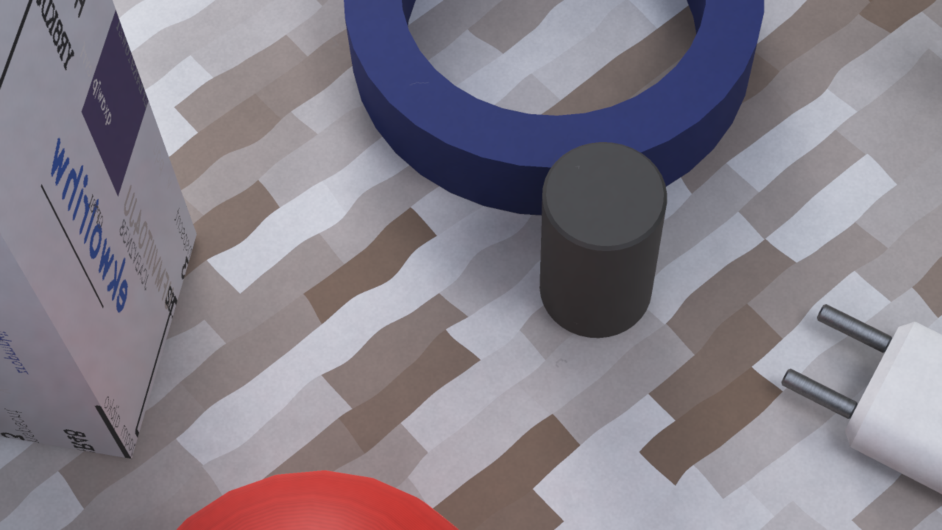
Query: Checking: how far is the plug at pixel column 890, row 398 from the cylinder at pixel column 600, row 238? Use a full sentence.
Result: Going straight from the plug at pixel column 890, row 398 to the cylinder at pixel column 600, row 238 covers 7.7 cm.
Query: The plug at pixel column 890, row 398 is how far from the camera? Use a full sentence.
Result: From where the picture was taken, the plug at pixel column 890, row 398 is about 37.9 cm away.
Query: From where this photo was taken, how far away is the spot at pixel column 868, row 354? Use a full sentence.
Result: The camera is separated from the spot at pixel column 868, row 354 by 40.1 cm.
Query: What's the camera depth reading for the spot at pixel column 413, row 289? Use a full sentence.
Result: The camera sees the spot at pixel column 413, row 289 at a depth of 41.1 cm.
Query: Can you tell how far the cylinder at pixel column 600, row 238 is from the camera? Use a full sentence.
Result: Seen from the camera, the cylinder at pixel column 600, row 238 lies at a depth of 36.3 cm.
